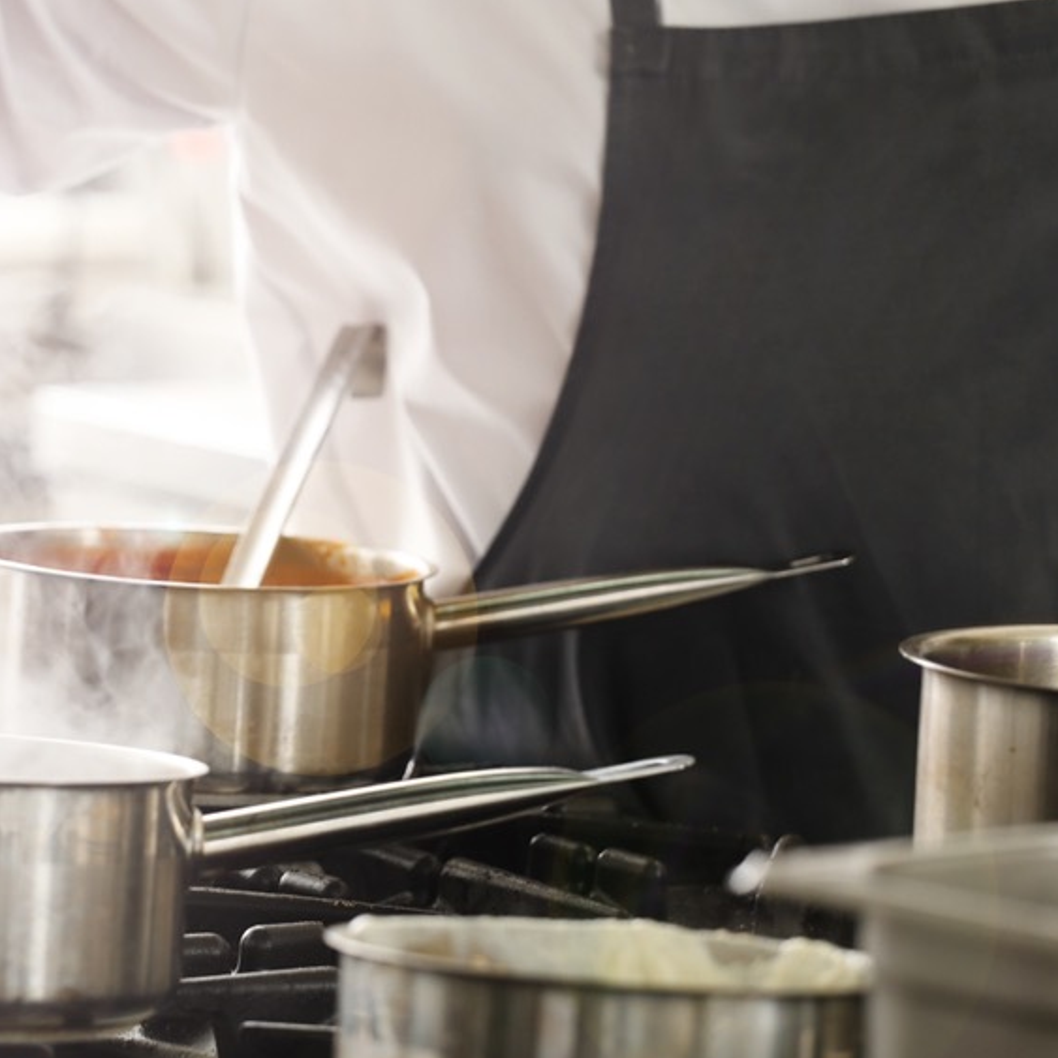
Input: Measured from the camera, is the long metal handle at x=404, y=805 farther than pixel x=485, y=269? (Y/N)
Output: N.
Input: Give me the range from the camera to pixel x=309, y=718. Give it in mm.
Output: 1624 mm.
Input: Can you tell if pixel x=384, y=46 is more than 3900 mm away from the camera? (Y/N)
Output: N.
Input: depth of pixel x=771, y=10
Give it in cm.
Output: 203.2 cm.
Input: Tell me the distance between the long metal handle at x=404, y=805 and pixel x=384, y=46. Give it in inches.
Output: 31.5 in.
